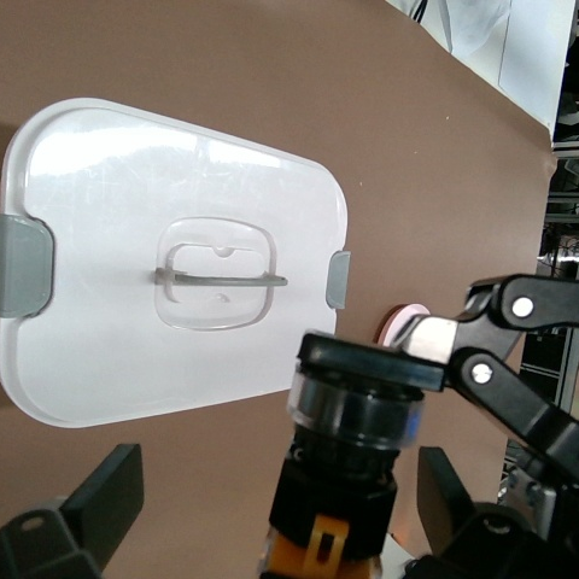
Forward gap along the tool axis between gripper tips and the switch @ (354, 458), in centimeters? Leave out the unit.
2.4
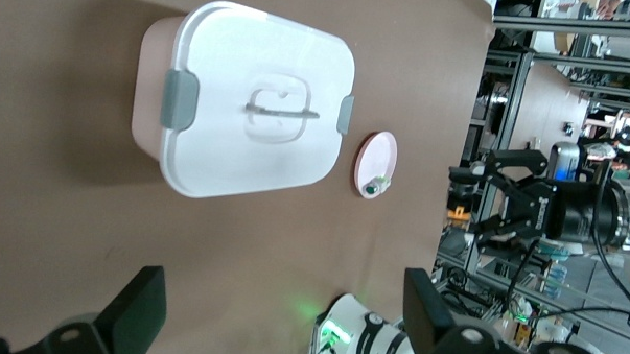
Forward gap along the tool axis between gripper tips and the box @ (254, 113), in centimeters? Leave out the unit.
37.3
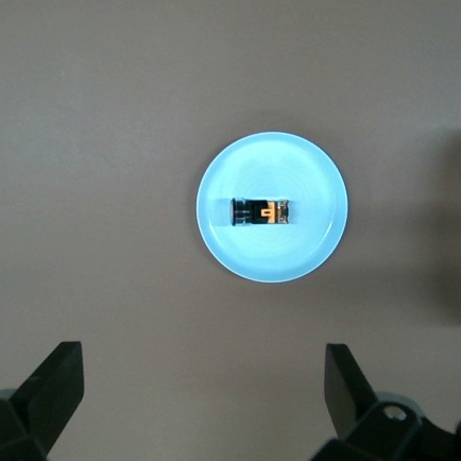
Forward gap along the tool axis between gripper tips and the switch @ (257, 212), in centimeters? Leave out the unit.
32.3
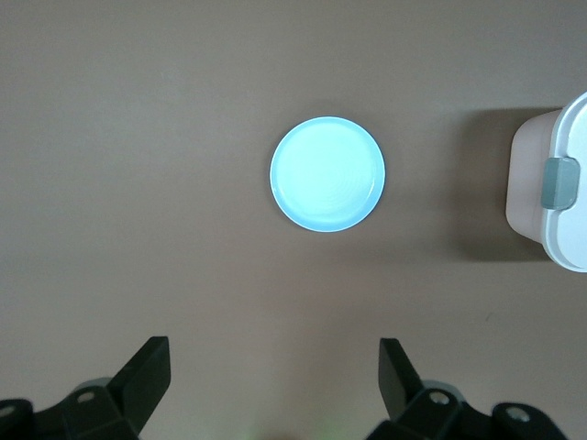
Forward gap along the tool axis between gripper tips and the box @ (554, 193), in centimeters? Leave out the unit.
28.7
